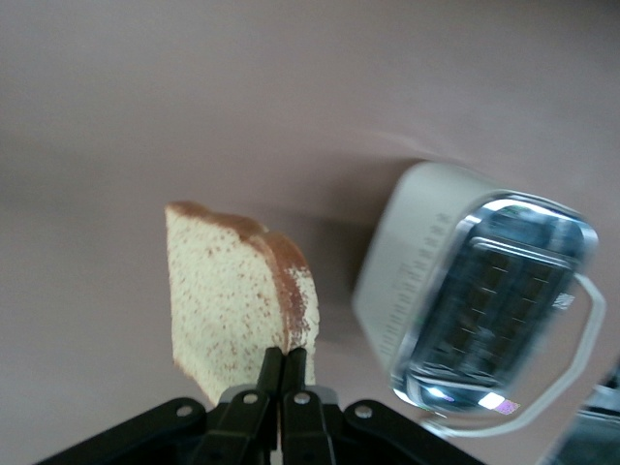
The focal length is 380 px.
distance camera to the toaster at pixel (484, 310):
38 cm
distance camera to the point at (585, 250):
36 cm
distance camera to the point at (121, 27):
39 cm
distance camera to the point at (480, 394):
41 cm
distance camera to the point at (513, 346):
40 cm
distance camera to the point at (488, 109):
48 cm
